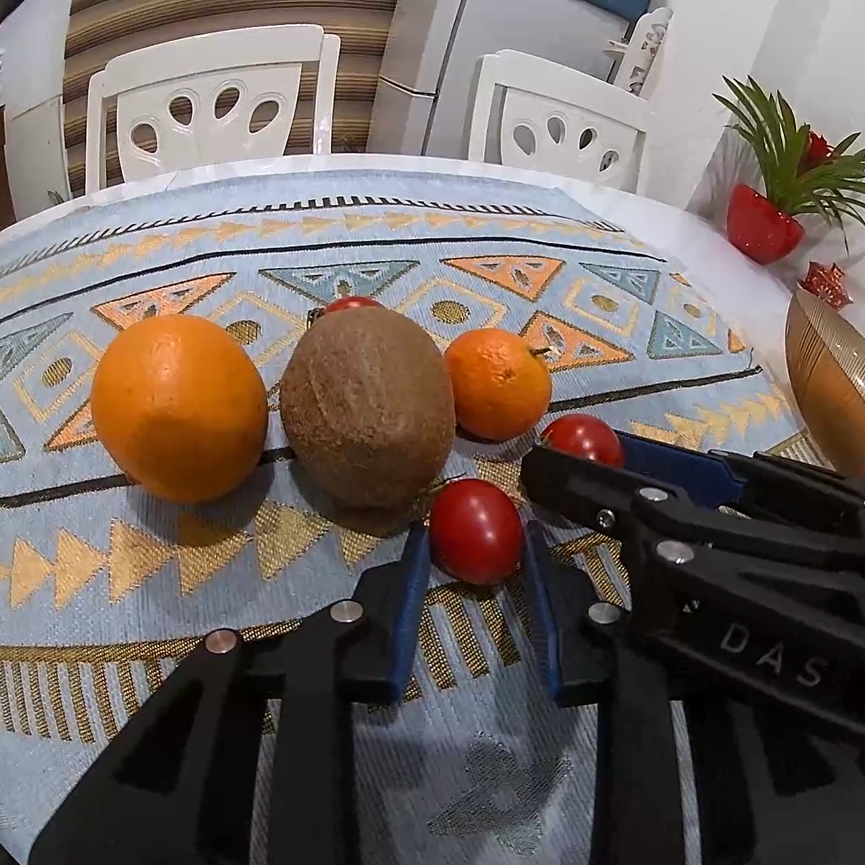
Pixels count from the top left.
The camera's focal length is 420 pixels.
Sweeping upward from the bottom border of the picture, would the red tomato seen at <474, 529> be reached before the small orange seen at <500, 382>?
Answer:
yes
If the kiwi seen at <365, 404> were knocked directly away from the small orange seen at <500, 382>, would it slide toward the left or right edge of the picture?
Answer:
left
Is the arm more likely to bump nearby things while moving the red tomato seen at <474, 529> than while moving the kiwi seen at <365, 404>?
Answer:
no
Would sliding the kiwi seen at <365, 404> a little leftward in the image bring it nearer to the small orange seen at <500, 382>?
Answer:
no
